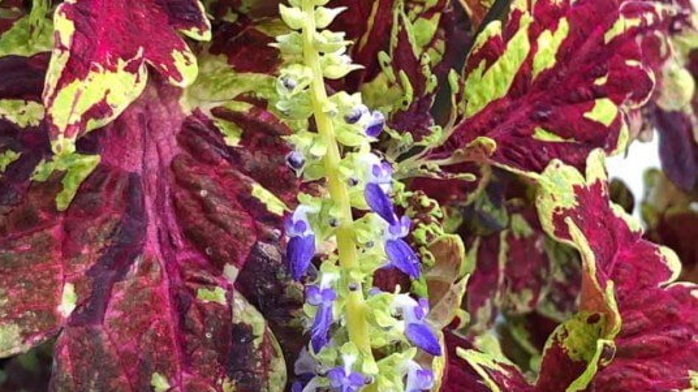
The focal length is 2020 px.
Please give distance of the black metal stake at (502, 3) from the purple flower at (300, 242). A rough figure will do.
0.15 m.
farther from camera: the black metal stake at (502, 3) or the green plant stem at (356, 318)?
The black metal stake.
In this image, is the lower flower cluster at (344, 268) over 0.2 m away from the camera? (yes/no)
Yes.
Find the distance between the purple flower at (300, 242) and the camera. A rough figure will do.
0.46 m.
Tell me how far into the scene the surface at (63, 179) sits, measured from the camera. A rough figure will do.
0.51 m.
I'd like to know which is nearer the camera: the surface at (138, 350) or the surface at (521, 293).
The surface at (138, 350).
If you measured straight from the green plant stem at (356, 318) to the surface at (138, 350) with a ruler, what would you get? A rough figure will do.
0.06 m.
